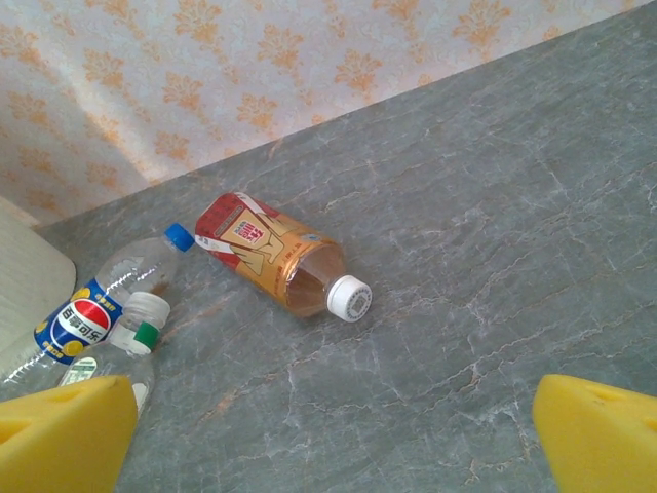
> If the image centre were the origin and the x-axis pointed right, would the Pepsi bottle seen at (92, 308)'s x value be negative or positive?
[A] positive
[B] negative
[B]
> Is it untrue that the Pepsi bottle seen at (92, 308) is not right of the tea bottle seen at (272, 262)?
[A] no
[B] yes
[A]
